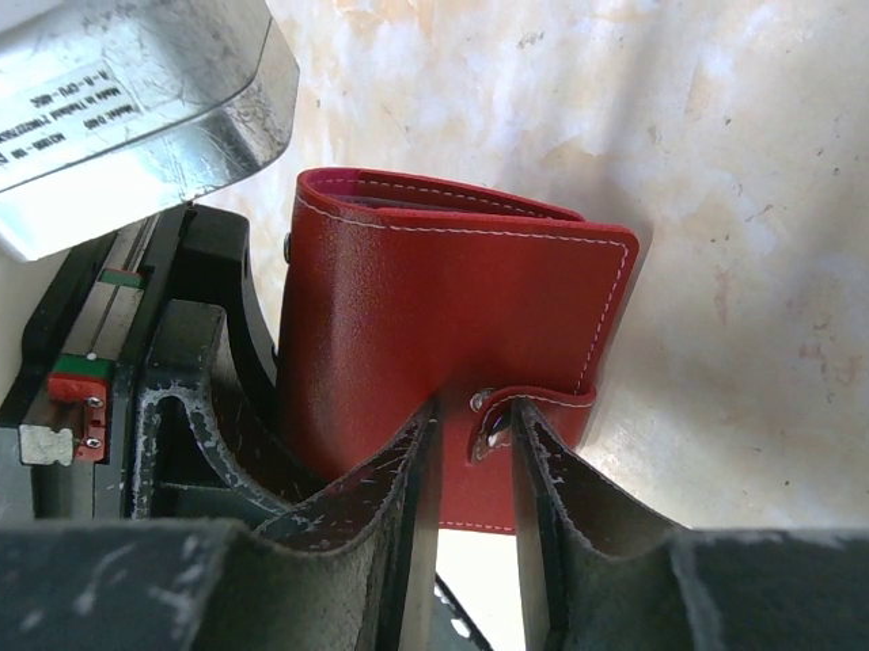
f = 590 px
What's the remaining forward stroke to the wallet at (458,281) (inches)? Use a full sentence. The forward offset of the wallet from the gripper's fingertips along the gripper's axis is 0.4 inches.
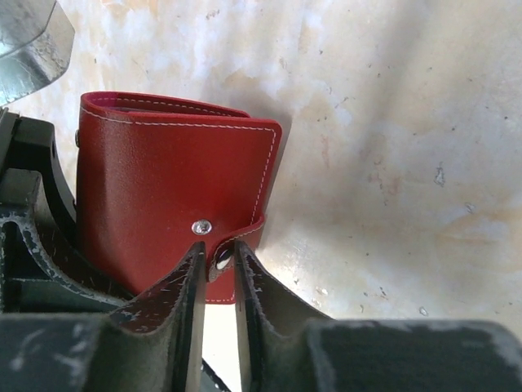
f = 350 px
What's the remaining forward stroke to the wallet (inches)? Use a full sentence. The forward offset of the wallet from the gripper's fingertips along the gripper's axis is 0.5 inches.
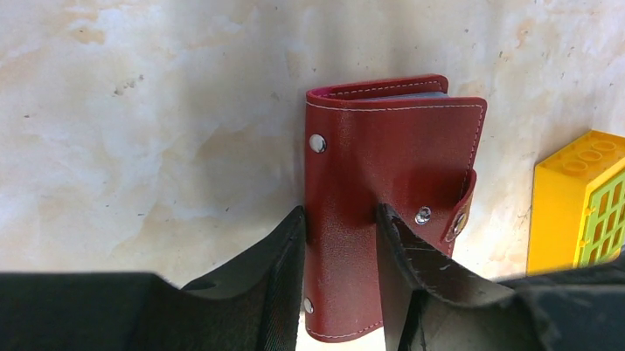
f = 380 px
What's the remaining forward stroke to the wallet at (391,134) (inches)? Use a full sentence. The forward offset of the wallet from the gripper's fingertips along the gripper's axis is 0.6 inches.
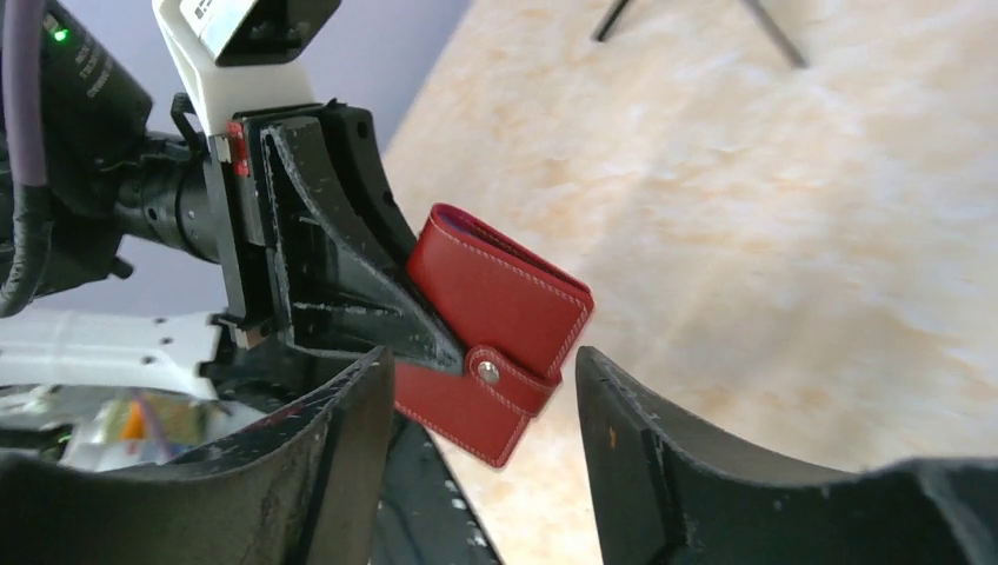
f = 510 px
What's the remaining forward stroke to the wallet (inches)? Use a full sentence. The forward offset of the wallet from the gripper's fingertips along the gripper's axis is 1.7 inches.
